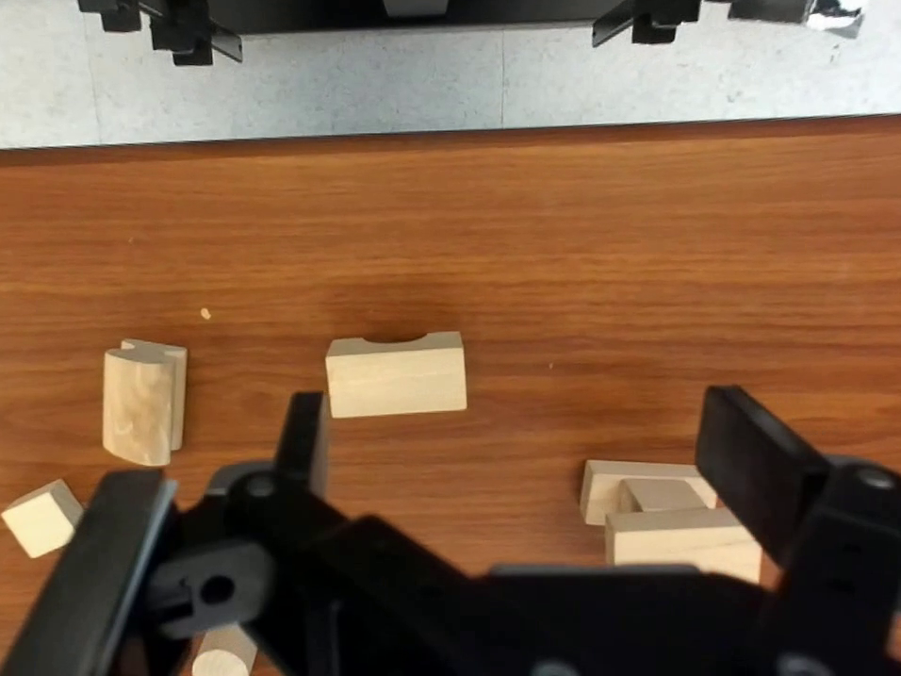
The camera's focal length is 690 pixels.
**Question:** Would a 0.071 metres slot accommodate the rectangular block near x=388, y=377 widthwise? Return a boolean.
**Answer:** true

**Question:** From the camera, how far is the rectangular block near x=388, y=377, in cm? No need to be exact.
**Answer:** Looking through the camera, the rectangular block near x=388, y=377 is about 30 centimetres away.

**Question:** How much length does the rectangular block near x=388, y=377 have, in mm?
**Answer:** The longest side of the rectangular block near x=388, y=377 is approximately 60 millimetres.

